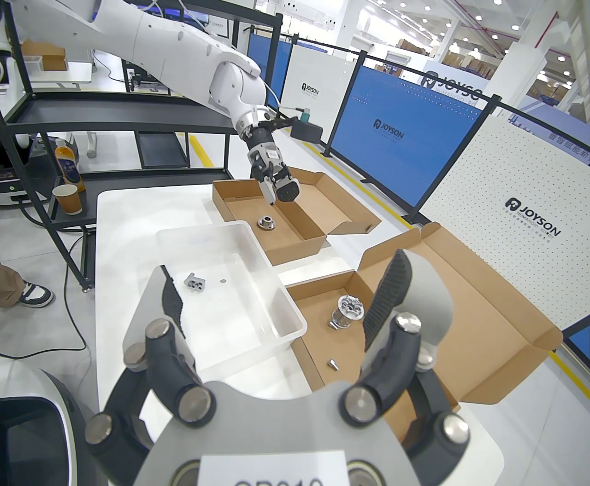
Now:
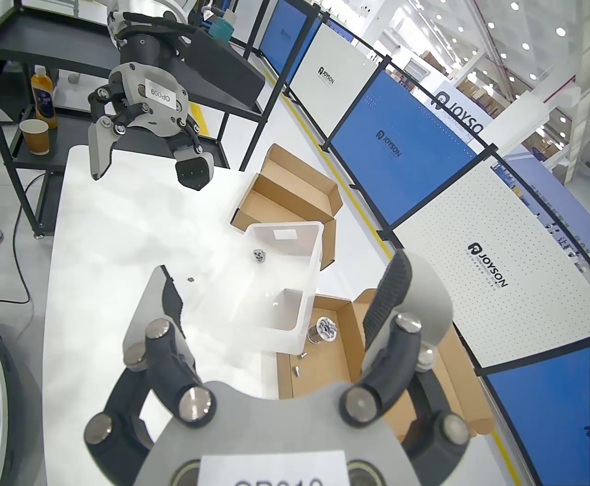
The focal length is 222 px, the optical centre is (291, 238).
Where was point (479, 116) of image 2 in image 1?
[474, 82]
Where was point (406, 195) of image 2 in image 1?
[422, 173]
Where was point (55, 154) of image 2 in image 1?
[87, 211]
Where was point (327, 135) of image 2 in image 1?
[326, 141]
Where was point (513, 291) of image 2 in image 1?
[569, 236]
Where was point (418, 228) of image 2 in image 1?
[445, 202]
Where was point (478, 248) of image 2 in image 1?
[517, 203]
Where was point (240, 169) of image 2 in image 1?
hidden
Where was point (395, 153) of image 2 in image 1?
[397, 136]
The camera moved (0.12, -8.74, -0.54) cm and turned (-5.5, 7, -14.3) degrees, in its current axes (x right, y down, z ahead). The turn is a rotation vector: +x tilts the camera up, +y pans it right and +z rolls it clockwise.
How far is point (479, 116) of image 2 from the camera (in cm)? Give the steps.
Match in image 1: (474, 82)
Lens distortion: too large to triangulate
Depth by eye ≈ 367.8 cm
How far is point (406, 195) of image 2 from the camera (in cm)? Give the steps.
Match in image 1: (422, 173)
Lens distortion: small
Without the rotation = (422, 173) rotated by (5.5, -7, 14.3) degrees = (404, 185)
Parallax in y = 185 − 195 = -10 px
Pixels from centre = 185 − 238 = -53 px
Depth = (focal length × move down − pixels from centre × move ahead) ÷ parallax = (222 × (-8.74) − (-53) × (-0.54)) ÷ (-10) = (-1940.28 − 28.62) ÷ (-10) = -1968.9 ÷ (-10) = 196.9 cm
